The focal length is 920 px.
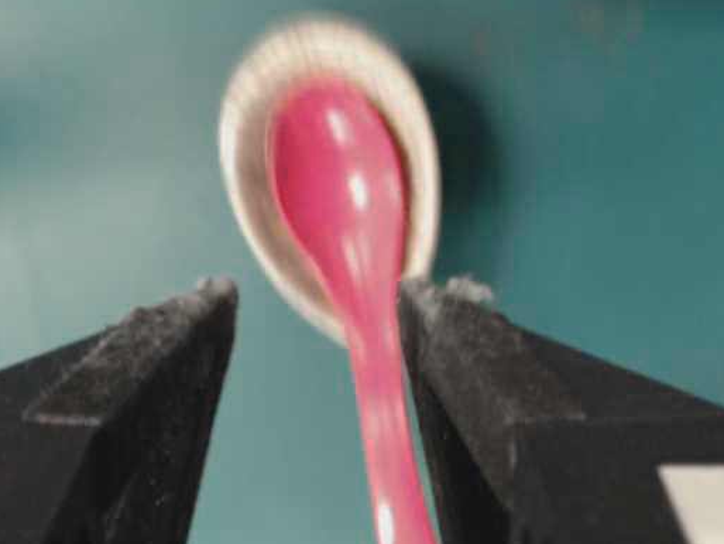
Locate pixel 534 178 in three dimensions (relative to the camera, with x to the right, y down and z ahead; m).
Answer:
(0.052, -0.028, 0.277)

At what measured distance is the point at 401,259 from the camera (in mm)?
266

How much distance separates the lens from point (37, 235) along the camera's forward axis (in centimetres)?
31.6

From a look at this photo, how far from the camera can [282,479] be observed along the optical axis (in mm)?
295

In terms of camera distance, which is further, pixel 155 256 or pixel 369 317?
pixel 155 256

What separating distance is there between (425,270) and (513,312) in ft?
0.12

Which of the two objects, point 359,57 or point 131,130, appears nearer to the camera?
point 359,57

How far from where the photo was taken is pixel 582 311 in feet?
0.90

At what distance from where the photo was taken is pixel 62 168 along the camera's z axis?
31.3 centimetres

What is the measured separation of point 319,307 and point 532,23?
0.11 m

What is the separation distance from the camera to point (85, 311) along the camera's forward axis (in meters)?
0.31

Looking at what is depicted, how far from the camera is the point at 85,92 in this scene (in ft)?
1.02

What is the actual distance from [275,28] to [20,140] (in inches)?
3.93

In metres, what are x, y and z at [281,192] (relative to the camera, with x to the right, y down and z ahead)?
(-0.024, -0.023, 0.271)

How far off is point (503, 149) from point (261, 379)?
106 millimetres

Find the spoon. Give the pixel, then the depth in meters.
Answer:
[354, 243], 0.267 meters

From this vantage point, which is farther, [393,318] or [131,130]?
[131,130]

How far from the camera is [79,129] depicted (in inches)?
12.27
